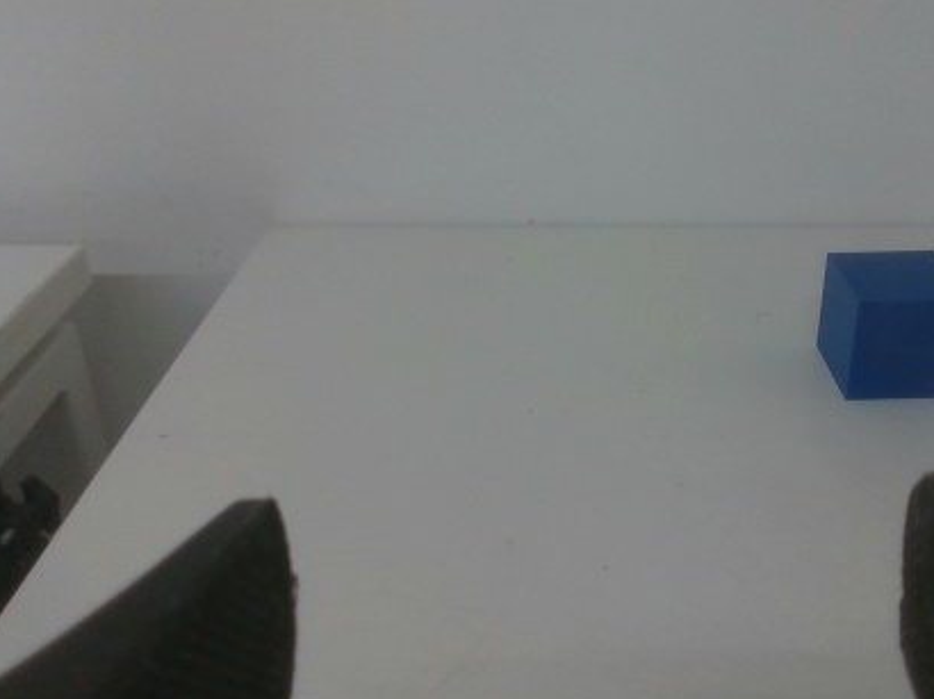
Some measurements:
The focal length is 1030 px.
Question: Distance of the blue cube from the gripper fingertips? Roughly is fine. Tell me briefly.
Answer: Around 35cm, I'd say.

